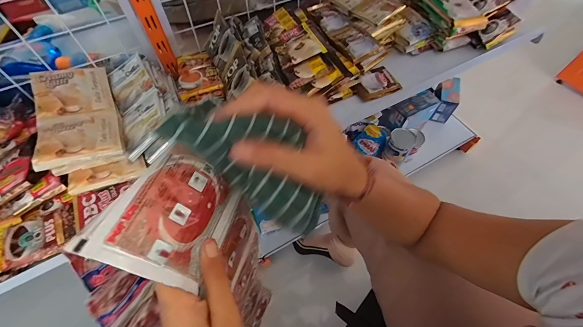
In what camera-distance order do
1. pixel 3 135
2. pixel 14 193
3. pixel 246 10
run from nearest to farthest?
pixel 14 193 < pixel 3 135 < pixel 246 10

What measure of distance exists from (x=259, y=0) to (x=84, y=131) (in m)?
0.453

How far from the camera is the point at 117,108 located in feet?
1.683

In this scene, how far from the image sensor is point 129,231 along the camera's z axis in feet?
0.546

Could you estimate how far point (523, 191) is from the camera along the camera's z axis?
1.313m

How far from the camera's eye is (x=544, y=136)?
1181mm

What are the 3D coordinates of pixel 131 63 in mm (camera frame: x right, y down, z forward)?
(-300, -188, 519)

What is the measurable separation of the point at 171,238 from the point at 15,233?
1.349 ft

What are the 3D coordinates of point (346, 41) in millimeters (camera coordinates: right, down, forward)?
(114, -255, 574)

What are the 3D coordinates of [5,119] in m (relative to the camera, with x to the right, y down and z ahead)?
(-0.500, -0.078, 0.484)

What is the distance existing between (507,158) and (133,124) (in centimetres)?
149.2

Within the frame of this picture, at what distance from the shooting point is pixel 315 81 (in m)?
0.505

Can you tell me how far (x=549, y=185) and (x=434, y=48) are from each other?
110.8 cm

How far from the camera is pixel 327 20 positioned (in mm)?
618

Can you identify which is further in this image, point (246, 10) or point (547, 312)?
point (246, 10)

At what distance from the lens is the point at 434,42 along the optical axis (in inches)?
25.21

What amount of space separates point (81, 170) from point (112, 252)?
36.8 cm

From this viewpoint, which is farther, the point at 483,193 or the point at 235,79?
the point at 483,193

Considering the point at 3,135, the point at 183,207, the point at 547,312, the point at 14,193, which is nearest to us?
the point at 183,207

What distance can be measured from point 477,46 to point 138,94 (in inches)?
29.51

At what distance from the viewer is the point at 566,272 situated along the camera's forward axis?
0.676ft

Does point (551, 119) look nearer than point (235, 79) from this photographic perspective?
No

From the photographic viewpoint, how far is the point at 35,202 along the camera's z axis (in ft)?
1.416
